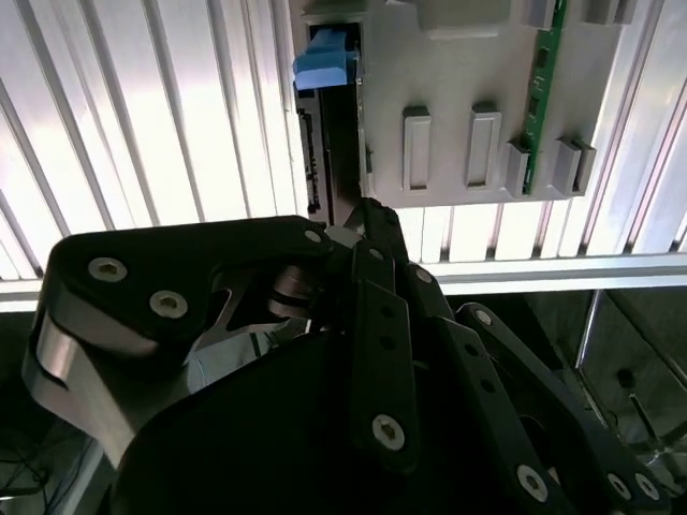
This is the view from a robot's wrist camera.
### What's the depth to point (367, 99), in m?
0.29 meters

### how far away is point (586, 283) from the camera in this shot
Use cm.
38 centimeters

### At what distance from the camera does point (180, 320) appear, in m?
0.07 meters

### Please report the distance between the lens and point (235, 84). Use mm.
288 millimeters

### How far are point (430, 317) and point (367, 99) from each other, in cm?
22 centimeters

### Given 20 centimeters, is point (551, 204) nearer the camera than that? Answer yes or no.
no

